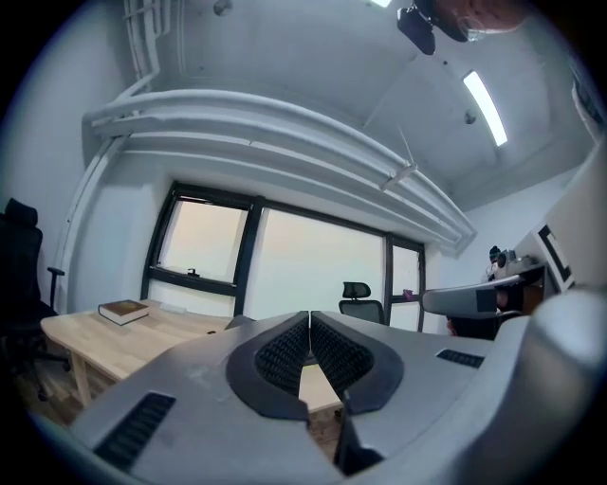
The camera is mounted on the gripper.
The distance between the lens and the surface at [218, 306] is 1024 mm.
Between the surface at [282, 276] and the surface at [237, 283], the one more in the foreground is the surface at [237, 283].
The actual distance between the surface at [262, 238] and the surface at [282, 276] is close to 396 mm.
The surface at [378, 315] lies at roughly 1183 mm from the camera.
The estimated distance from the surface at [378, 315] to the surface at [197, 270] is 1695 mm.
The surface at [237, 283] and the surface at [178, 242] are 674 mm apart.
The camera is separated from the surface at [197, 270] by 1060 mm.
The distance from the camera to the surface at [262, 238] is 1293 mm.
